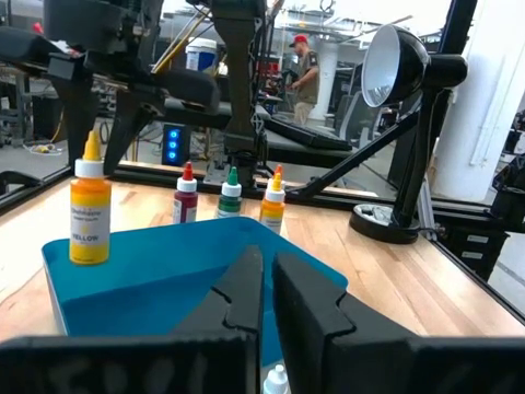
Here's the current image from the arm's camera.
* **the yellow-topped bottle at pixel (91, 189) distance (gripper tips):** 251 mm.
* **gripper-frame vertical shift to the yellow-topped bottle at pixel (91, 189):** Down: 43 mm.
